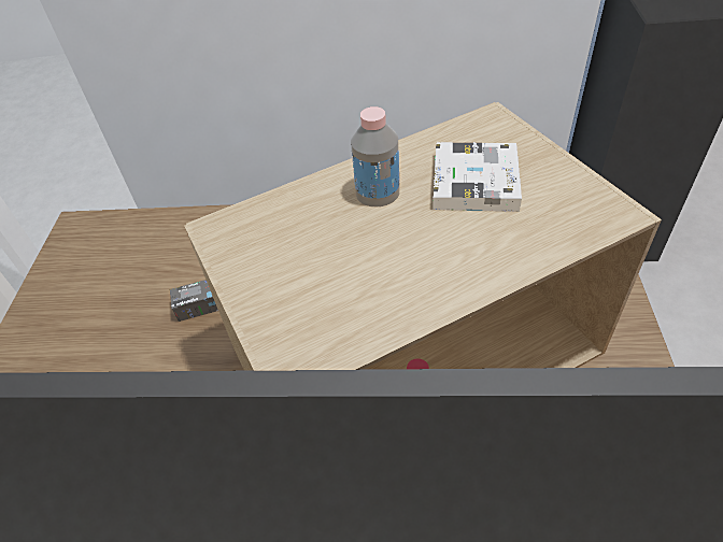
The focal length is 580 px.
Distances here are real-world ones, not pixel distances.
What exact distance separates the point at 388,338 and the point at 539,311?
17.45 inches

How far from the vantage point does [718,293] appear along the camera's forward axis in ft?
7.008

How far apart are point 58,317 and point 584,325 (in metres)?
0.918

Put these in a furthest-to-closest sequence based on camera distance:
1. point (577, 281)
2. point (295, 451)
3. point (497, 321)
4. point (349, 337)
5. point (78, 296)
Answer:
point (78, 296) → point (497, 321) → point (577, 281) → point (349, 337) → point (295, 451)

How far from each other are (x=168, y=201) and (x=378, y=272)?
1.125 meters

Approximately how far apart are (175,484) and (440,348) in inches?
21.12

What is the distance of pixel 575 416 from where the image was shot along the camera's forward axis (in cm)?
38.5

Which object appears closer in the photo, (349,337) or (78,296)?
(349,337)

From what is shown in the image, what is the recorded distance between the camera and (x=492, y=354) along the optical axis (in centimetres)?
93.2

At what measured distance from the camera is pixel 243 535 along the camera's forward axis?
1.931 feet

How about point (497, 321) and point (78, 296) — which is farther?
point (78, 296)

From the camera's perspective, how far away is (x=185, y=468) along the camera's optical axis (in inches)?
18.48

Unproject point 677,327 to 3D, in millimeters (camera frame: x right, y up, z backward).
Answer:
(1081, -194, -2050)

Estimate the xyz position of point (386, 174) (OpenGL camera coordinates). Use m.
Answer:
(0.031, 0.121, -0.734)

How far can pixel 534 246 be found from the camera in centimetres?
70.3

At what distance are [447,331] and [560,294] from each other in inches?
7.53

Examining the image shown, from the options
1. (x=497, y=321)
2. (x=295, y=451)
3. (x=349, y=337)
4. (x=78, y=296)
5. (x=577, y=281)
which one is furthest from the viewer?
(x=78, y=296)

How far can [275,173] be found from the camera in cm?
155.8

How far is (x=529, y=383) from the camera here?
14.70 inches

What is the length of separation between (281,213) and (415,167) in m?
0.200

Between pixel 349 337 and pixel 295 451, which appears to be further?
pixel 349 337

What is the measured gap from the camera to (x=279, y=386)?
0.383 m

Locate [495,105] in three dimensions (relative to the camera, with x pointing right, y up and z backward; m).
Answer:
(0.205, 0.254, -0.906)
